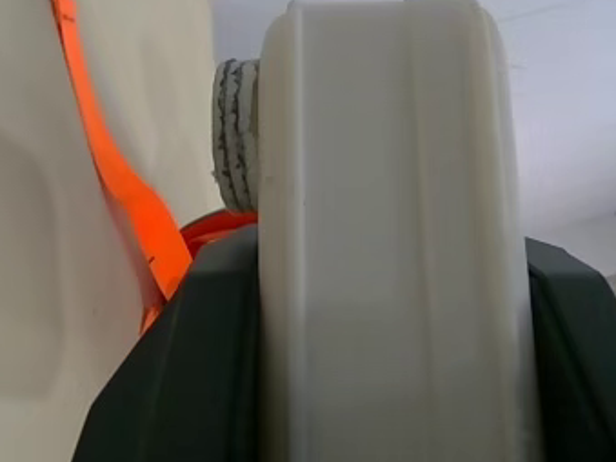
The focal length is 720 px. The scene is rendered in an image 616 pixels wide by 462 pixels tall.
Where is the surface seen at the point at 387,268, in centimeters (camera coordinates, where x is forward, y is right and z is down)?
(7.2, 0.8, 0.4)

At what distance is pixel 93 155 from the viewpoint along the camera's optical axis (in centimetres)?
38.3

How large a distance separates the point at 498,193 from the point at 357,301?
0.02 m

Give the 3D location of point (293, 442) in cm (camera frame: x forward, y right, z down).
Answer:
(6.6, -0.1, 1.9)

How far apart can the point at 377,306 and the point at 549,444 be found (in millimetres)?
21

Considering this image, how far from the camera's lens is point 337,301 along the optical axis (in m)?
0.07

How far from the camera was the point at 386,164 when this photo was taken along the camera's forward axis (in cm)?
7.6

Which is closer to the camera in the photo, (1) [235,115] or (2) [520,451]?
(2) [520,451]

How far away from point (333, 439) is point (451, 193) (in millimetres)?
28

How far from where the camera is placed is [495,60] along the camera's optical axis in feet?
0.27

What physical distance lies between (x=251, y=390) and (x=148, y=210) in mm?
356

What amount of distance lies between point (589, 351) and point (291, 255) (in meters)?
0.03

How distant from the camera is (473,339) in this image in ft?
0.23

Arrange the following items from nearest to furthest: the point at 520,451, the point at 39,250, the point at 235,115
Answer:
the point at 520,451, the point at 235,115, the point at 39,250

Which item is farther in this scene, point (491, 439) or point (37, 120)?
point (37, 120)

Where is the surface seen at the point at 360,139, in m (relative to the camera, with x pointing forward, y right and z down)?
(0.078, 0.006, -0.010)

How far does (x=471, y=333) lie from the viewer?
0.07 metres

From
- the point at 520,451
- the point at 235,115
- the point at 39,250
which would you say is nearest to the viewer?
the point at 520,451

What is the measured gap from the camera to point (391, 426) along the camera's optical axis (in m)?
0.07

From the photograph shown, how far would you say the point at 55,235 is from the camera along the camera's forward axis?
1.071 ft

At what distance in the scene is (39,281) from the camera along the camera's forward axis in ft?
1.00

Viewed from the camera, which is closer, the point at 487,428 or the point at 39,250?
the point at 487,428
